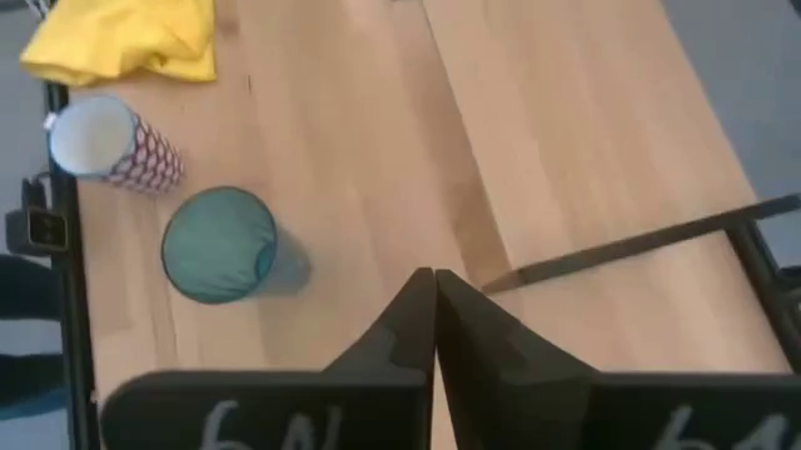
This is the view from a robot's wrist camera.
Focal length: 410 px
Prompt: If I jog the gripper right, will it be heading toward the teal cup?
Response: no

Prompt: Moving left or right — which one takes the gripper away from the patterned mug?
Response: right

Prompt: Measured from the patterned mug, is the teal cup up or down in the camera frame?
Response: down

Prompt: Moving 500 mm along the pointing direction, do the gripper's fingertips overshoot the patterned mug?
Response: yes

